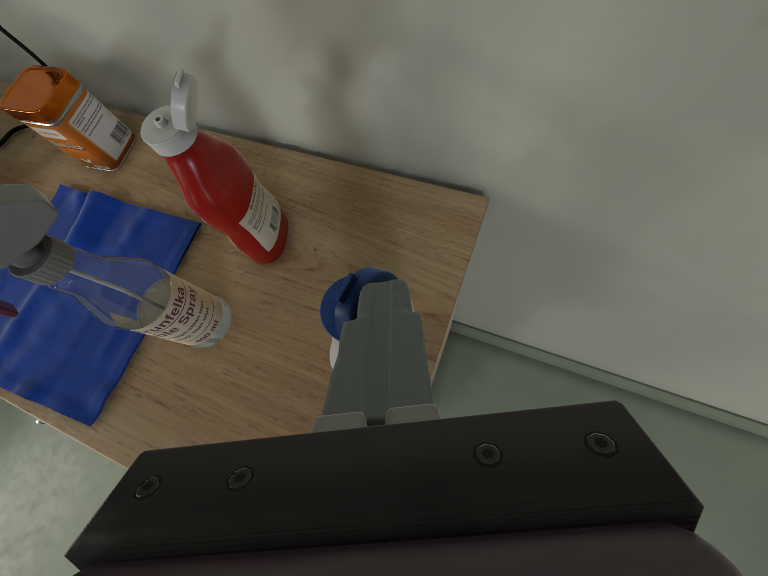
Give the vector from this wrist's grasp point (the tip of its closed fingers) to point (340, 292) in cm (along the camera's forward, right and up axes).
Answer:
(-0.5, -2.1, 0.7)

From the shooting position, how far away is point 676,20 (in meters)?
0.220

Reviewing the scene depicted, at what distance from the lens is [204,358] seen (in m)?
0.411

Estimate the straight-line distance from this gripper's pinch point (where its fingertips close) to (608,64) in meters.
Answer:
0.266

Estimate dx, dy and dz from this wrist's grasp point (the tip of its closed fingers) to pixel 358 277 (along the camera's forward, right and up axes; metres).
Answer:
(0.001, -0.014, 0.014)

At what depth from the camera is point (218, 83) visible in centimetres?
44.5

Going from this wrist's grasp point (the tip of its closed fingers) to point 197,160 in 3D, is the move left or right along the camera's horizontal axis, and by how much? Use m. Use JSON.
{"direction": "left", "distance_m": 0.162}

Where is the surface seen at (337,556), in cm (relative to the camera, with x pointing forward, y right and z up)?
(4.7, -0.6, -3.7)

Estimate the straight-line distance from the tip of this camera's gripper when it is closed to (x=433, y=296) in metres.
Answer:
0.253

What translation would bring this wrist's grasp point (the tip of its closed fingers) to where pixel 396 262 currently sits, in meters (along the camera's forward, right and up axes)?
(0.267, 0.013, 0.041)

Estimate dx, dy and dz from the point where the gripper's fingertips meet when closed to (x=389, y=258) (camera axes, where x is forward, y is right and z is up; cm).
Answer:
(26.9, 0.5, 4.6)

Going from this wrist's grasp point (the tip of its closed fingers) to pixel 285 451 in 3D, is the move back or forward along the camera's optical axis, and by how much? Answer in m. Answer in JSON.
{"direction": "back", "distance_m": 0.089}

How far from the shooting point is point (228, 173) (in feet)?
1.054

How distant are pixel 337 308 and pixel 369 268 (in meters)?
0.025

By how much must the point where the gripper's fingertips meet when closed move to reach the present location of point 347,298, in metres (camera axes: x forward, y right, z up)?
(-0.003, -0.018, 0.005)

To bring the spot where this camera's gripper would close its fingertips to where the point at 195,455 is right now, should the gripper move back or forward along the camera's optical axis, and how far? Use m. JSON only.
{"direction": "back", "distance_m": 0.086}

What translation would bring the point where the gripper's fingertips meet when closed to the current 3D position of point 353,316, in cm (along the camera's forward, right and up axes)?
(-0.4, -1.5, -0.3)

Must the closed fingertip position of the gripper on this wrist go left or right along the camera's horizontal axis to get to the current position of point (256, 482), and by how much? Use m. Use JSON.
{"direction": "left", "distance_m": 0.024}
